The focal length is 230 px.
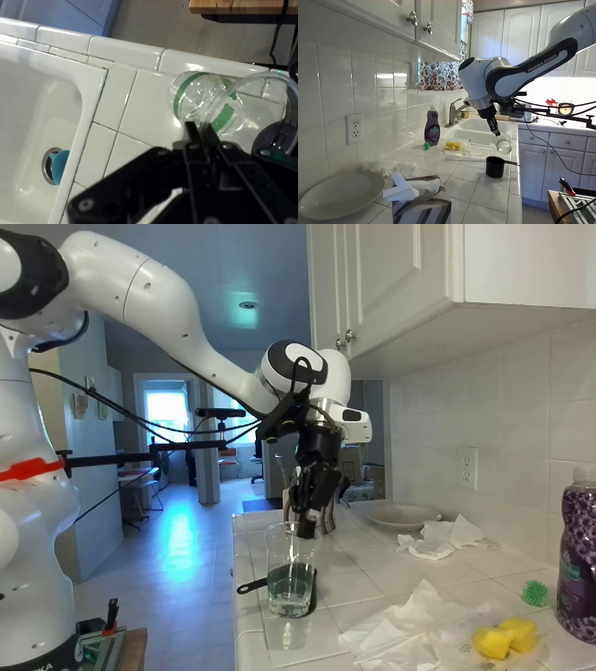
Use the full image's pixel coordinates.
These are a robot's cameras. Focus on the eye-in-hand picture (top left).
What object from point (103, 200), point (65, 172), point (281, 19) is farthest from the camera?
point (281, 19)

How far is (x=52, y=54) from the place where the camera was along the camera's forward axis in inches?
18.87

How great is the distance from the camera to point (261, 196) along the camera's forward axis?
8.1 centimetres

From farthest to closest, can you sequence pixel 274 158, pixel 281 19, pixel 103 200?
pixel 281 19, pixel 274 158, pixel 103 200

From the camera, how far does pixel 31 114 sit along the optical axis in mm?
731

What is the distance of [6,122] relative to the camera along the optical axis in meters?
0.674

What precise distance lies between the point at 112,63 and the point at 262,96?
0.821ft

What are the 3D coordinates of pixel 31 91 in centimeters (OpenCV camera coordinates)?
(-35.8, -6.1, 70.9)

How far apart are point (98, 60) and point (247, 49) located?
1018mm

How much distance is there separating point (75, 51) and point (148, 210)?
1.317 ft

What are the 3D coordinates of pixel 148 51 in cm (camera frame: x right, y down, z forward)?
(-0.1, -10.1, 37.8)

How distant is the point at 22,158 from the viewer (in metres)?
0.735

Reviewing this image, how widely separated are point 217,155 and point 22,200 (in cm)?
78.9

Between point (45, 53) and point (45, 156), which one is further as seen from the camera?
point (45, 156)

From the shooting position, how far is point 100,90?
1.343ft

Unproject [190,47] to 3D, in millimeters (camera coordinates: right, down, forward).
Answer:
(249, -382, 1336)

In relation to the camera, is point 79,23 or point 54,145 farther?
point 79,23

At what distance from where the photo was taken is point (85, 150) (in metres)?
0.413

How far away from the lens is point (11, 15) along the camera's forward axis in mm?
991

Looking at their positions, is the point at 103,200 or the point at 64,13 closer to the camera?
the point at 103,200

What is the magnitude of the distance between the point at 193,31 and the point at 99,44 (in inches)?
41.11

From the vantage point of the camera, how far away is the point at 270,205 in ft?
0.246

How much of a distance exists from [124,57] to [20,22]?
31.1 centimetres
